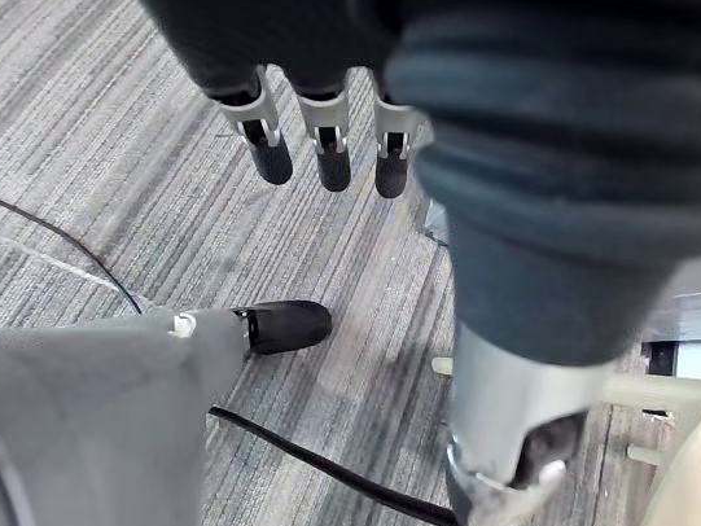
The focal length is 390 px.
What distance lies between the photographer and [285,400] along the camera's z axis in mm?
561

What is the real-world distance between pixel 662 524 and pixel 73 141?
73.0 centimetres

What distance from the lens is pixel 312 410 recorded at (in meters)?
0.567

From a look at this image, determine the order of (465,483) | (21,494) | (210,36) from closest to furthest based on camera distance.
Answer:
(210,36) → (465,483) → (21,494)

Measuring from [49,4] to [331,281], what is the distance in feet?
1.874

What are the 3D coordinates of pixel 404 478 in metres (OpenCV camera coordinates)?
(0.080, 0.317, 0.579)

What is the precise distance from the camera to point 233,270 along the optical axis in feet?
1.914

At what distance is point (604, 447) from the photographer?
0.680 m

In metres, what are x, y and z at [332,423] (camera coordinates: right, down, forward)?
(-0.025, 0.229, 0.570)

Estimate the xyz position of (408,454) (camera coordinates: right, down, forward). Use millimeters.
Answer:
(87, 286, 587)

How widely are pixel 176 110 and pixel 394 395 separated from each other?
53.9 cm

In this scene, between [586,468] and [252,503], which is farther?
[586,468]

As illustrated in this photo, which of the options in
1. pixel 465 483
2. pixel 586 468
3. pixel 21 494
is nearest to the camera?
pixel 465 483

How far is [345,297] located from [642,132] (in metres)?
0.577

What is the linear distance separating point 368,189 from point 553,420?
1.968 feet

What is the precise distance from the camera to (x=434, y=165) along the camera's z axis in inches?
2.14

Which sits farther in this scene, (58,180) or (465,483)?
(58,180)

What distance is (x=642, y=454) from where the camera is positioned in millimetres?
669

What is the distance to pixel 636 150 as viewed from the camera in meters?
0.039

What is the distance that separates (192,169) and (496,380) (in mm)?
613

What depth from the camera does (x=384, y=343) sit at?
0.609 metres

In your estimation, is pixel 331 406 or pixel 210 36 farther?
pixel 331 406

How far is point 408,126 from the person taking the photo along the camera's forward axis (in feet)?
0.474
